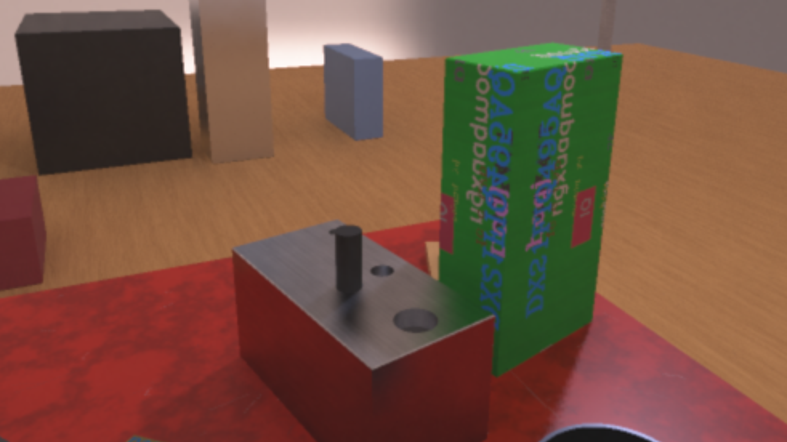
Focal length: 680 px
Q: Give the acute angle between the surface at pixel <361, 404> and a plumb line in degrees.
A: 0
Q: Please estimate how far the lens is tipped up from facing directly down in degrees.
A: 66
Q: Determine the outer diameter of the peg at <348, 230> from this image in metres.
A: 0.012
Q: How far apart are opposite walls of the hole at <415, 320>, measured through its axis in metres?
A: 0.019
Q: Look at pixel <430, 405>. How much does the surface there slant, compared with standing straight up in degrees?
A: 0
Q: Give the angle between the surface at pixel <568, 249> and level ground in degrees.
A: 90
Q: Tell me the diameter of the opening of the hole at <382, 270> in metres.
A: 0.012
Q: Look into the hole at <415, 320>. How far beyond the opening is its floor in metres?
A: 0.009
